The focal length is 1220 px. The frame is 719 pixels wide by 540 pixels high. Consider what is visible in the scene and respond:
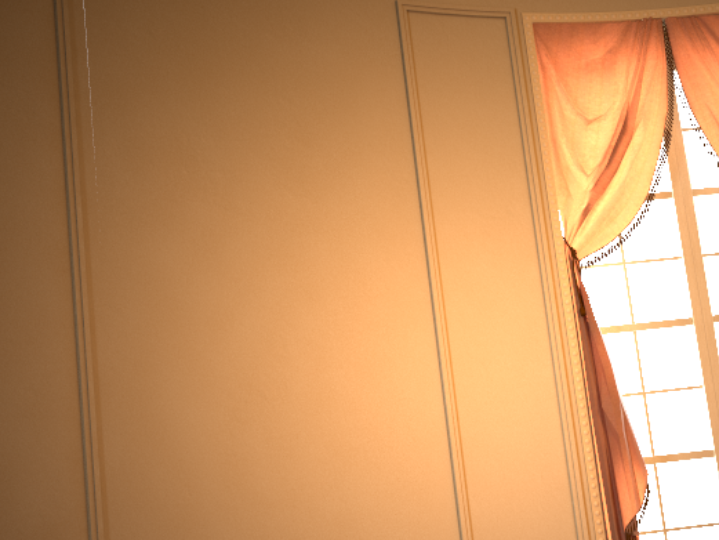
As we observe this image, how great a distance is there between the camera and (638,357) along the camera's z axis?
553 centimetres

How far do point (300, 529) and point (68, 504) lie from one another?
36.9 inches

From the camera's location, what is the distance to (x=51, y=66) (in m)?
4.49

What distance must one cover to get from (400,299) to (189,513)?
1.31m

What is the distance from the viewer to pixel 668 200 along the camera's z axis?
5.74 metres

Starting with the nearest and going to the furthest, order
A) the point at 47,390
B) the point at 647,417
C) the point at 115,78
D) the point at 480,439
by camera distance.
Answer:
the point at 47,390 → the point at 115,78 → the point at 480,439 → the point at 647,417

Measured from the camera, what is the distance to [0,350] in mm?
3996

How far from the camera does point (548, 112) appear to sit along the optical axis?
5600mm

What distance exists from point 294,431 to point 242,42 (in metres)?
1.60

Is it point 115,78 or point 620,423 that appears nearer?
point 115,78

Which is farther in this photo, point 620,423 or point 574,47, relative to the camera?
point 574,47

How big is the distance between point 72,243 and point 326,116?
1356 millimetres

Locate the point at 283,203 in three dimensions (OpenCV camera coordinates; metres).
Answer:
(-0.30, -0.26, 5.00)

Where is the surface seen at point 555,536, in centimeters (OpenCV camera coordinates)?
(82, 111, 501)

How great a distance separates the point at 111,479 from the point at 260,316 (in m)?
0.92

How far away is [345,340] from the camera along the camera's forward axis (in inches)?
195

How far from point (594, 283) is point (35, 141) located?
2.58 m

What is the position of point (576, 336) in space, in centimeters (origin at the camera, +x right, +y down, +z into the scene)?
(95, 29, 530)

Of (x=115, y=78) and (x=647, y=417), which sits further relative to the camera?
(x=647, y=417)

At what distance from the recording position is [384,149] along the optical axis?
530cm

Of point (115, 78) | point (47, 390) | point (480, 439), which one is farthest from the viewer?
point (480, 439)

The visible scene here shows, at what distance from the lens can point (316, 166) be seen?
5132 mm

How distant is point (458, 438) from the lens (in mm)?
5006
